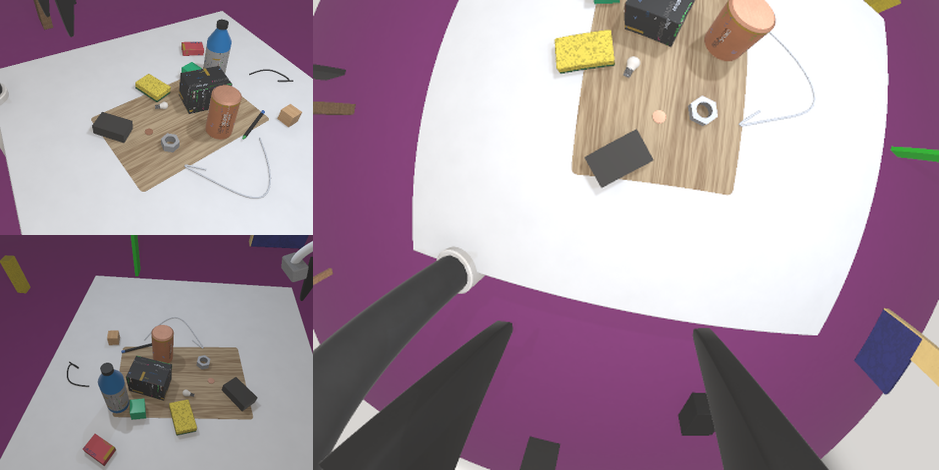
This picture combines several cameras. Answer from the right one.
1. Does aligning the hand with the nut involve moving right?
Yep.
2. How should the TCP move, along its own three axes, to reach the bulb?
1.7 centimeters to the right; 21.6 centimeters up; 29.2 centimeters forward.
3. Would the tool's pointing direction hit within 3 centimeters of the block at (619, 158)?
Nope.
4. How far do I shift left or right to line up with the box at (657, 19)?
5.0 centimeters to the right.
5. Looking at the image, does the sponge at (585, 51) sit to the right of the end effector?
Nope.
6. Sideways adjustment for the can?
14.8 centimeters to the right.
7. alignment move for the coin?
5.9 centimeters to the right; 14.1 centimeters up.
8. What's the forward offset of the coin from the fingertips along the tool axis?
30.8 centimeters.
